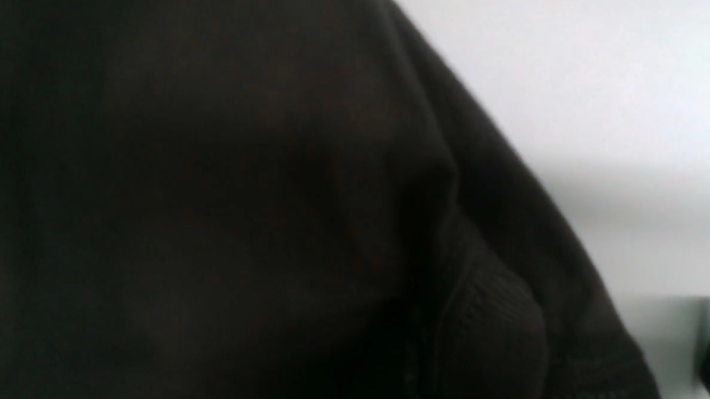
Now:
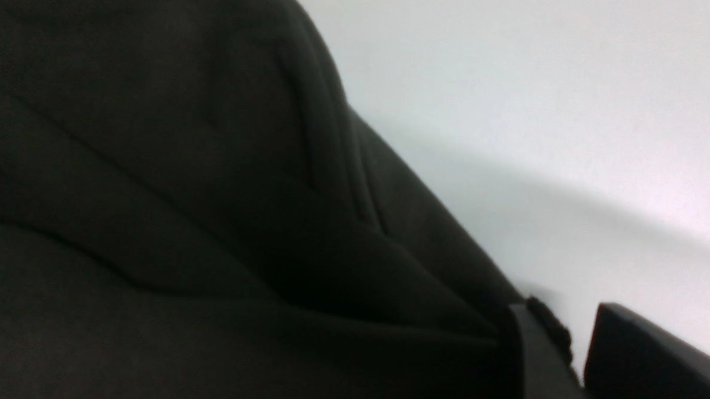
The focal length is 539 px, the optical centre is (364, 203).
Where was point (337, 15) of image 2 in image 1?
out of view
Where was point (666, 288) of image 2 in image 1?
out of view
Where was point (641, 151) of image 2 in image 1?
out of view
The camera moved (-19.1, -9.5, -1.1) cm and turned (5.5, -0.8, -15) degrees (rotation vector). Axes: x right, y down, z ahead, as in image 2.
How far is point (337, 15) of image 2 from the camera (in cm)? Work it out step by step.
Same point in image 1: out of view, so can't triangulate
Depth by eye ≈ 12.9 cm
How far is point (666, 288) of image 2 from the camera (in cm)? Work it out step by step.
Same point in image 1: out of view, so can't triangulate
Depth by eye ≈ 12.8 cm
